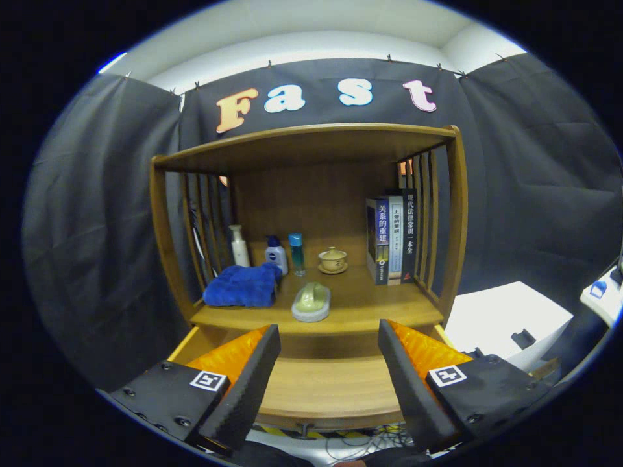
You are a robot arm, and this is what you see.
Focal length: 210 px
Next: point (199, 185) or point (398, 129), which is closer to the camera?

point (398, 129)

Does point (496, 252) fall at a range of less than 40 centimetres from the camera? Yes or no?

no

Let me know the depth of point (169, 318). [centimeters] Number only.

90.0

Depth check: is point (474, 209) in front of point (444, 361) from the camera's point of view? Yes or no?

no

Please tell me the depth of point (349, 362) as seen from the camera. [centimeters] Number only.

36.0

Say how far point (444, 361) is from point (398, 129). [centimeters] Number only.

34.5

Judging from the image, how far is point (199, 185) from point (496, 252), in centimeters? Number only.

156.6

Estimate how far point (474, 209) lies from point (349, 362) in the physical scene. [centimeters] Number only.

114.0

